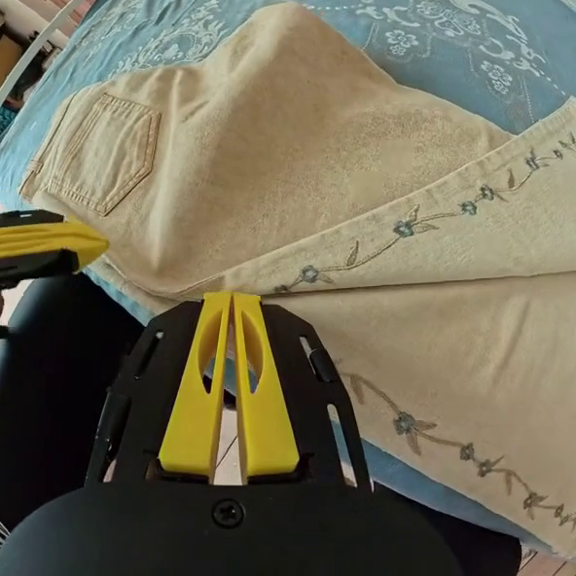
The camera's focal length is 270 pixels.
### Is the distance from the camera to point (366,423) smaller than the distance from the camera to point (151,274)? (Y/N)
Y.

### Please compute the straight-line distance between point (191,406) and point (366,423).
16.1 centimeters.

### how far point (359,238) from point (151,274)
18.4 centimeters.

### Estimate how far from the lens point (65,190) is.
28.6 centimeters.

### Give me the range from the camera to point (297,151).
21.9 centimeters.

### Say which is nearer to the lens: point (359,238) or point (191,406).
Point (191,406).

